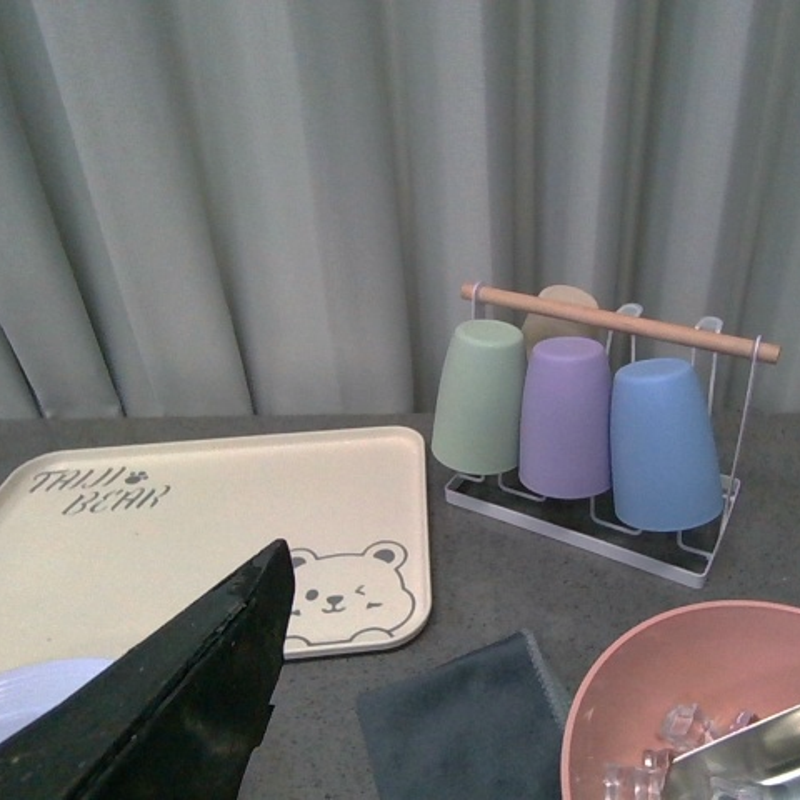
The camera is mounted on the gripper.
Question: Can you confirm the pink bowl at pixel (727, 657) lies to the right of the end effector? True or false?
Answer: True.

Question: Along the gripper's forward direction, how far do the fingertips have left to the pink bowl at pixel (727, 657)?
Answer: About 16.4 cm.

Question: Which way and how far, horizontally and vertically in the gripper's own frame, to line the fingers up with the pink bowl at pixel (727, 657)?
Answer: Right by 11.3 cm; down by 22.3 cm.

